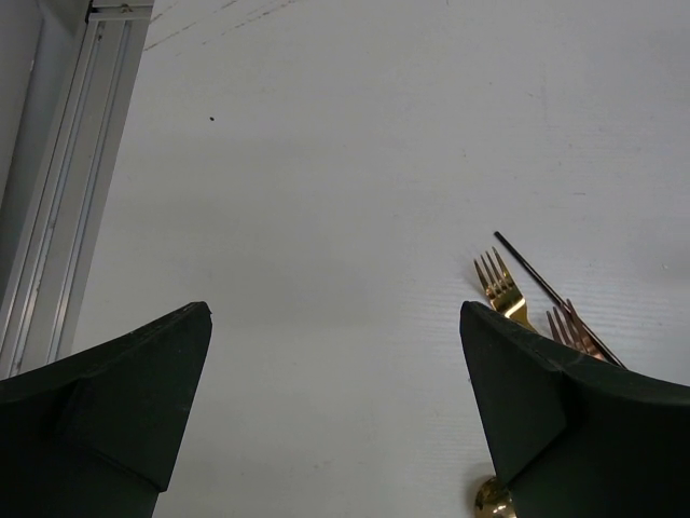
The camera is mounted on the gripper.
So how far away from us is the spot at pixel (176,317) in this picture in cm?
Roughly 12.5 centimeters

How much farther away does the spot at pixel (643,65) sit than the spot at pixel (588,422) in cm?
Roughly 29.8 centimeters

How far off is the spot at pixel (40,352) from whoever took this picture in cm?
Roughly 34.6 centimeters

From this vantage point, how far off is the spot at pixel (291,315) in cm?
Roughly 32.3 centimeters

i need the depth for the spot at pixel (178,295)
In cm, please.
Roughly 33.4 centimeters

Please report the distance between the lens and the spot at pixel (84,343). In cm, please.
Roughly 32.6 centimeters

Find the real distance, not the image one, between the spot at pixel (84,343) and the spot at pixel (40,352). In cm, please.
Roughly 5.4 centimeters

